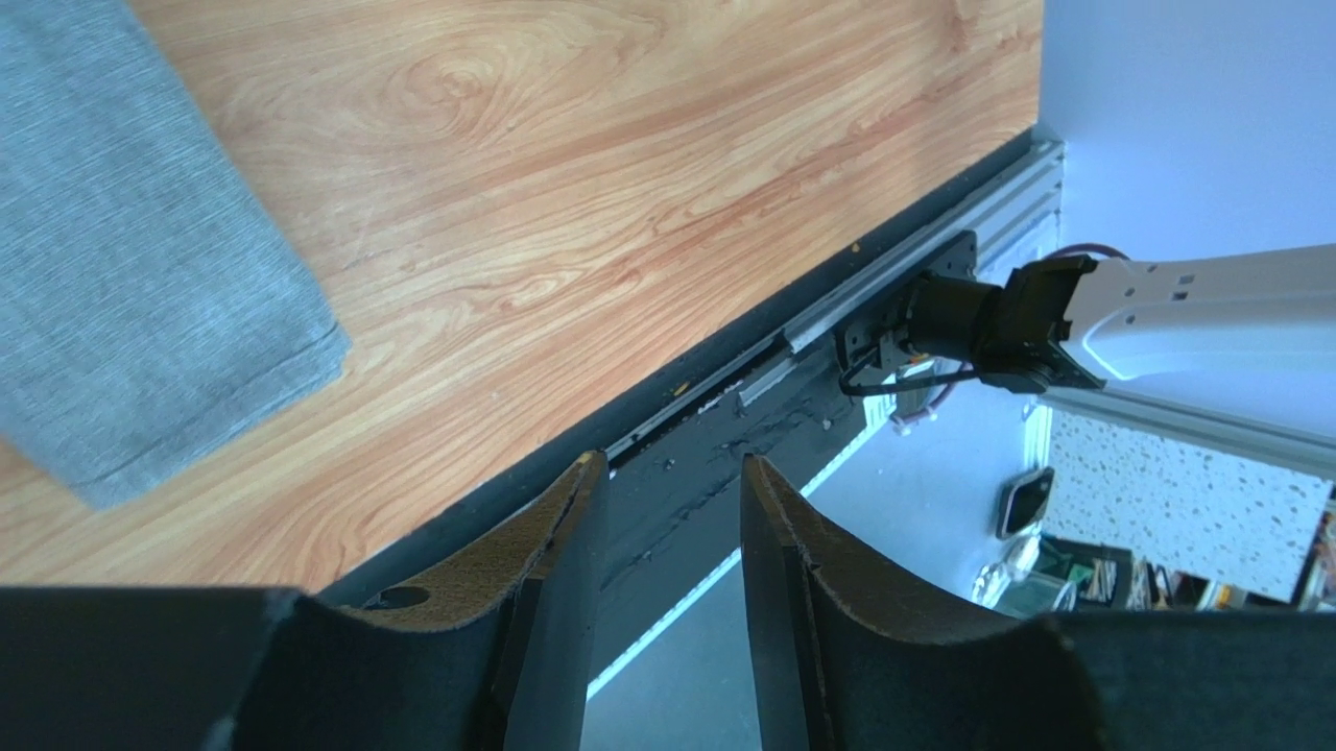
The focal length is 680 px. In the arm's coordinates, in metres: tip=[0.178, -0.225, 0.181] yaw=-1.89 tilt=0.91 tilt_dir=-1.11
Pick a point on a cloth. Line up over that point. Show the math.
Cloth: pixel (173, 335)
Where the gripper would land: (387, 337)
Gap right in the picture ≈ -0.073 m
Gap up in the picture ≈ 0.016 m
Picture right, in the arm's axes = (cos(yaw), sin(yaw)) = (cos(-1.89), sin(-1.89)) = (-0.314, -0.949)
Picture up, in the arm's axes = (-sin(yaw), cos(yaw)) = (0.949, -0.314)
Move = gap right × picture right + gap up × picture up = -0.073 × (-0.314, -0.949) + 0.016 × (0.949, -0.314) = (0.038, 0.064) m
Target = tip + move = (0.178, -0.225) + (0.038, 0.064) = (0.216, -0.161) m
Length of the move = √(0.038² + 0.064²) = 0.074 m
Already lined up (within 0.02 m)? 0.074 ≥ 0.02, so no
